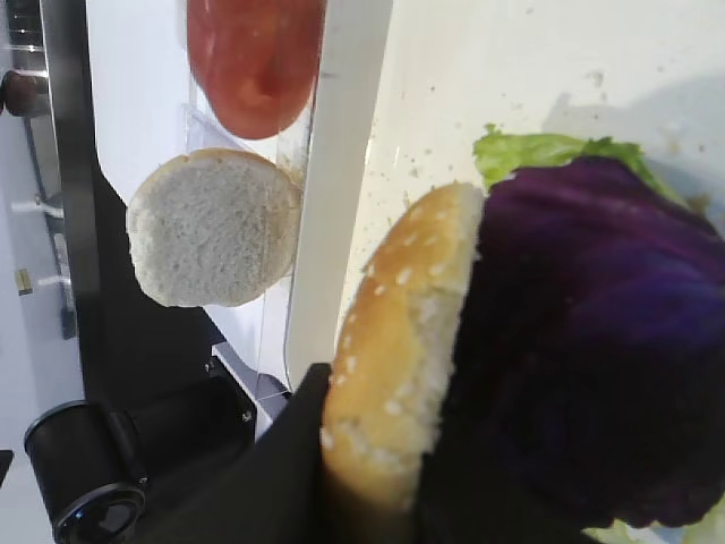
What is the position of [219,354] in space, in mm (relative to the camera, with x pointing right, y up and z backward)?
(-131, -89, -495)

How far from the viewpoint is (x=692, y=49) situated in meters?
0.131

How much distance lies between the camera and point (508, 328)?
13.3 centimetres

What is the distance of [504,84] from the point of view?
17.5 cm

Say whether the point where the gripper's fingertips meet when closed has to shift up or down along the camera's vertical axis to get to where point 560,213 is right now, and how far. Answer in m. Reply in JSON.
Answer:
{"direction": "up", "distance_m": 0.042}

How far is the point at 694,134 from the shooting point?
13.4 cm

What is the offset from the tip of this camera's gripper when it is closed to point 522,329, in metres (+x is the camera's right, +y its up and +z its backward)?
(0.037, 0.016, -0.010)

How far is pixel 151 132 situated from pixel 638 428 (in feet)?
1.445

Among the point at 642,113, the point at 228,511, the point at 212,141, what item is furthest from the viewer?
the point at 212,141

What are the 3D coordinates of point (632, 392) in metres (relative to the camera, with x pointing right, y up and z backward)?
(0.057, -0.029, -0.118)

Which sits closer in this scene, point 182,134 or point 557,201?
point 557,201

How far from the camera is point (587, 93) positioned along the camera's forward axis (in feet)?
0.503

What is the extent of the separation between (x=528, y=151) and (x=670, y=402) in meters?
0.067

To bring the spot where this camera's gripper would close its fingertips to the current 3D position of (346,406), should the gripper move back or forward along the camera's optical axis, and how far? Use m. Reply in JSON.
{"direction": "back", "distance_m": 0.041}

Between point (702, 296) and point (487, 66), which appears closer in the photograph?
point (702, 296)

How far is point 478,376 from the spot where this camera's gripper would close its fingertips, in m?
0.033

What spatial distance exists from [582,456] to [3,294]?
62.82 inches

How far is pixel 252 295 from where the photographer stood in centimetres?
29.2

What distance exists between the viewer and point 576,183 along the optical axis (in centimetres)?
12.7

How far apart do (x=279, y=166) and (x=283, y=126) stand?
4.3 cm

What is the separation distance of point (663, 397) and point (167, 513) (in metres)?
0.429

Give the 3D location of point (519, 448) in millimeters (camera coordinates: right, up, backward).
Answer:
(37, -46, -134)

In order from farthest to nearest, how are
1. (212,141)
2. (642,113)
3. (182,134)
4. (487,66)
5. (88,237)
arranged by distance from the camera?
(88,237), (182,134), (212,141), (487,66), (642,113)

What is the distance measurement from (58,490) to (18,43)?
0.918m

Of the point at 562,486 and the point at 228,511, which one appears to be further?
the point at 562,486

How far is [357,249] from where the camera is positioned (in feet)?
0.832

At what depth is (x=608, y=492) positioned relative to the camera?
0.125 meters
